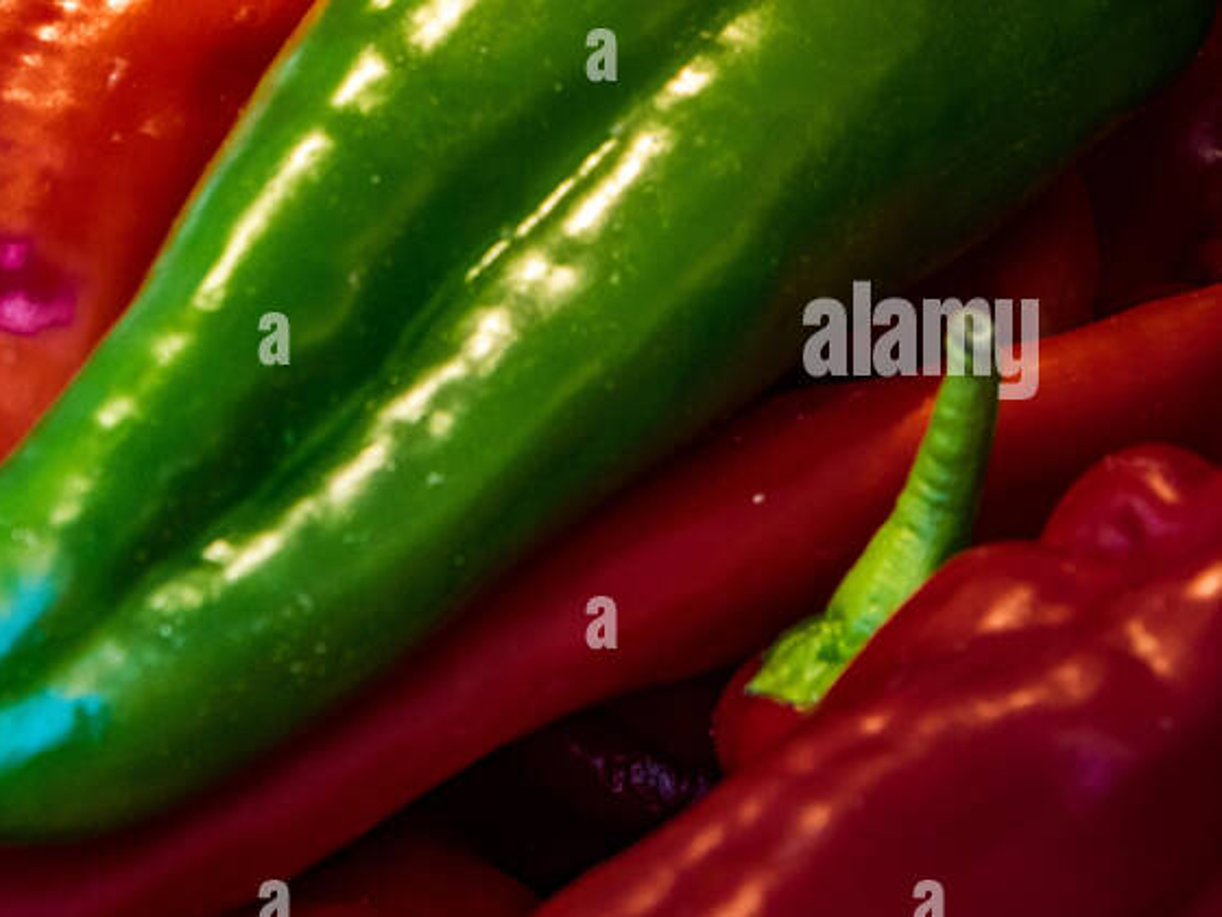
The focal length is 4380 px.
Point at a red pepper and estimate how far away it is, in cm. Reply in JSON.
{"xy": [62, 118], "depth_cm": 52.1}
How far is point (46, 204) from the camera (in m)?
0.52
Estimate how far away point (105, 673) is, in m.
0.47
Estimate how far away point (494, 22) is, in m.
0.51
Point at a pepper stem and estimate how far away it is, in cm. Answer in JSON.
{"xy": [902, 527], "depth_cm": 47.4}
